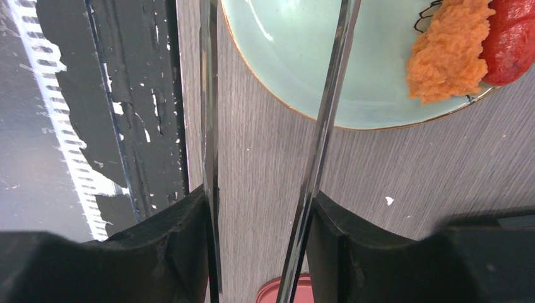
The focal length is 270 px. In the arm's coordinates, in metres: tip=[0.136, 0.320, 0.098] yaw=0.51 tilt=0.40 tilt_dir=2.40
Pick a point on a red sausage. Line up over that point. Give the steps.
Red sausage: at (508, 53)
Where the gripper would land: (273, 125)
Gap right in the picture ≈ 0.126 m
Gap up in the picture ≈ 0.067 m
Picture right, in the arm's axes = (cos(yaw), sin(yaw)) = (cos(0.51), sin(0.51)) = (0.873, 0.488)
Picture up, in the arm's axes = (-sin(yaw), cos(yaw)) = (-0.488, 0.873)
Move = gap right × picture right + gap up × picture up = 0.126 × (0.873, 0.488) + 0.067 × (-0.488, 0.873) = (0.077, 0.120) m
Target = tip + move = (0.136, 0.320) + (0.077, 0.120) = (0.213, 0.440) m
Distance to move = √(0.077² + 0.120²) = 0.143 m
Lined up before the move (within 0.02 m)? 0.143 ≥ 0.02, so no
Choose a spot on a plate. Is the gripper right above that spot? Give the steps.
Plate: at (281, 29)
Where the gripper would land: (273, 125)
Gap right in the picture ≈ 0.005 m
Gap up in the picture ≈ 0.074 m
Picture right, in the arm's axes = (cos(yaw), sin(yaw)) = (cos(0.51), sin(0.51)) = (0.873, 0.488)
Picture up, in the arm's axes = (-sin(yaw), cos(yaw)) = (-0.488, 0.873)
Move = gap right × picture right + gap up × picture up = 0.005 × (0.873, 0.488) + 0.074 × (-0.488, 0.873) = (-0.032, 0.067) m
Target = tip + move = (0.136, 0.320) + (-0.032, 0.067) = (0.104, 0.387) m
Distance to move = √((-0.032)² + 0.067²) = 0.074 m
Lined up (within 0.02 m)? 0.074 ≥ 0.02, so no
